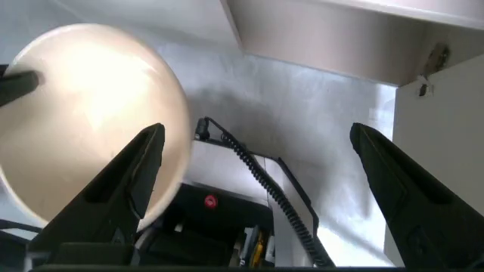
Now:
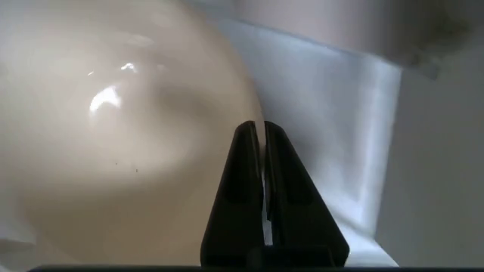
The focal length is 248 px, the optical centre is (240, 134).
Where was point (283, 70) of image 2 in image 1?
[297, 98]
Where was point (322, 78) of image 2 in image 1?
[334, 104]
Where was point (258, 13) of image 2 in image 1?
[271, 49]
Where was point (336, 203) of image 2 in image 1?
[354, 226]
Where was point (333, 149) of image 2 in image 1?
[348, 171]
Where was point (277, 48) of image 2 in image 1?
[291, 78]
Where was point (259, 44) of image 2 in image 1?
[275, 75]
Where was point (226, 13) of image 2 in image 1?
[244, 50]
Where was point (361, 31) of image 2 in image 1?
[365, 61]
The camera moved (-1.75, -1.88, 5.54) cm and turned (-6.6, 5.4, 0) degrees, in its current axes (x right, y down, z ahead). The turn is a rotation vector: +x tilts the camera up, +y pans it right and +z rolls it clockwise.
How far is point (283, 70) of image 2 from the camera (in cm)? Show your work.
Same point in image 1: (297, 98)
Lens distortion: small
With the camera's turn undone = (297, 98) rotated by (6.6, -5.4, 0) degrees = (274, 69)
Disparity in x = 274 - 283 = -9 px, too small to triangulate
Estimated depth ~ 67.8 cm
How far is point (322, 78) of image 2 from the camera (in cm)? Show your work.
Same point in image 1: (334, 104)
Lens distortion: small
With the camera's turn undone = (334, 104) rotated by (6.6, -5.4, 0) degrees = (310, 76)
Disparity in x = 310 - 322 = -12 px
Pixels from centre = 310 - 240 = 70 px
Depth = (focal length * move right - pixels from centre * move ahead) / disparity = (248 * (-1.75) - 70 * 5.54) / (-12) = (-434 - 387.8) / (-12) = -821.8 / (-12) = 68.5 cm
